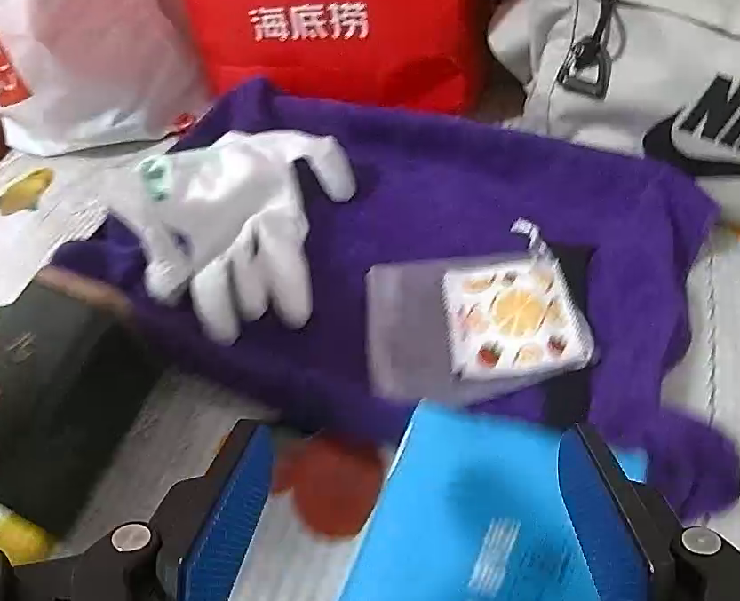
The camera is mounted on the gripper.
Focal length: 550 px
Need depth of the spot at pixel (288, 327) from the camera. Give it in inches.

11.4 inches, roughly.

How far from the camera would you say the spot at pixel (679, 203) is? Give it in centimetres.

About 27.4 centimetres from the camera.

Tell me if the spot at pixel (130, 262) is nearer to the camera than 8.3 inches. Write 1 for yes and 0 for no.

0

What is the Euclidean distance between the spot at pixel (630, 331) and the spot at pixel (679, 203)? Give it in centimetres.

9.8 centimetres

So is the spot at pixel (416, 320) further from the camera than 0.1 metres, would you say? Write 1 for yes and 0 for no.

1

